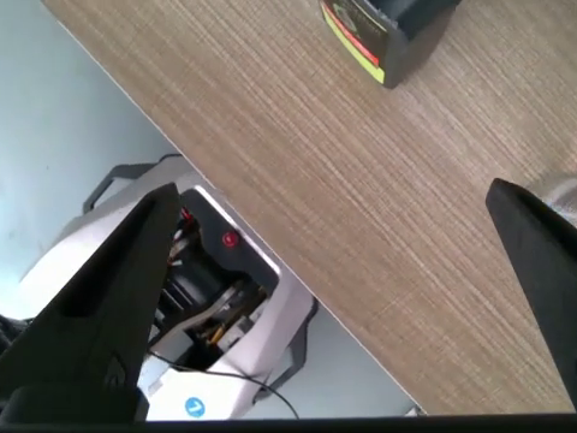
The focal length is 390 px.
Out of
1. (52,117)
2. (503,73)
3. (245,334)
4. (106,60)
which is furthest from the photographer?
(52,117)

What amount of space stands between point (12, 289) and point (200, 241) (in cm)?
82.0

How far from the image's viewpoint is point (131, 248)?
94 mm

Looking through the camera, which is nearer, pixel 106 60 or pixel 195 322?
pixel 106 60

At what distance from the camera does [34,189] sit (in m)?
1.18

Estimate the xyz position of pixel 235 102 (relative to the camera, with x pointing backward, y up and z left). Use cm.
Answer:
(-25.3, 7.3, 3.4)

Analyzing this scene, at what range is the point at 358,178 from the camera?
0.798ft

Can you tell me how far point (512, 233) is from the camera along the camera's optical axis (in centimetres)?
10.5

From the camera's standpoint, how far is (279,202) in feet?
0.84

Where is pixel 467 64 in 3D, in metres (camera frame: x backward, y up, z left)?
(-0.224, 0.089, -0.104)

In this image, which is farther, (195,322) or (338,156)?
(195,322)

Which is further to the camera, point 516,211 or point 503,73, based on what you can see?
point 503,73

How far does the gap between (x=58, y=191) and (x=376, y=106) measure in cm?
118.1

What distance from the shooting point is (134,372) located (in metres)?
0.09

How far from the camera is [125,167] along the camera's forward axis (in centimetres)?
88.4

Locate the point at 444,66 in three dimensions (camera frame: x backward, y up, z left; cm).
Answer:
(-22.6, 8.8, -9.1)

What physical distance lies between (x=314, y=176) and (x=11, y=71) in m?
1.29

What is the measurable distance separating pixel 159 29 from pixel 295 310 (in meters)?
0.59

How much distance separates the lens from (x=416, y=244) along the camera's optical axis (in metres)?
0.24

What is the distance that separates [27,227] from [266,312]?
2.858ft

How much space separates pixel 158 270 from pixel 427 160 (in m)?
0.18

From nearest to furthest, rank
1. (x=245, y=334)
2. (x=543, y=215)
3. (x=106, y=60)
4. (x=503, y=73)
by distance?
(x=543, y=215)
(x=503, y=73)
(x=106, y=60)
(x=245, y=334)

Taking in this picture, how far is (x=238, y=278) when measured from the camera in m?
0.79
